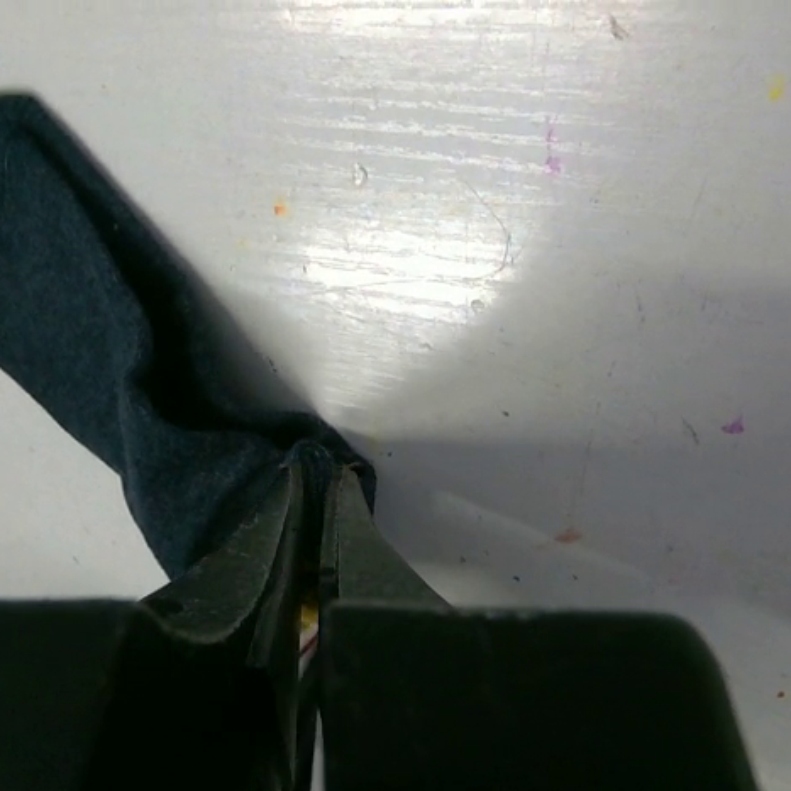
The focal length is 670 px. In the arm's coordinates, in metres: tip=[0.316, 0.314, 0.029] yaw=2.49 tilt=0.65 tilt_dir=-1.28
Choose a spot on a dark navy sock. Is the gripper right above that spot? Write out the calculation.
Dark navy sock: at (49, 271)
Spot straight below the gripper: (357, 452)
Gap right in the picture ~ -0.095 m
Gap up in the picture ~ 0.032 m
Picture right, in the arm's axes = (cos(yaw), sin(yaw)) = (cos(2.49), sin(2.49)) = (-0.795, 0.606)
Picture up, in the arm's axes = (-sin(yaw), cos(yaw)) = (-0.606, -0.795)
Move = gap right * picture right + gap up * picture up = -0.095 * (-0.795, 0.606) + 0.032 * (-0.606, -0.795) = (0.056, -0.083) m
New position = tip + move = (0.316, 0.314) + (0.056, -0.083) = (0.372, 0.231) m
Distance to move = sqrt(0.056**2 + (-0.083)**2) = 0.100 m
Lined up (within 0.02 m)? 0.100 >= 0.02, so no
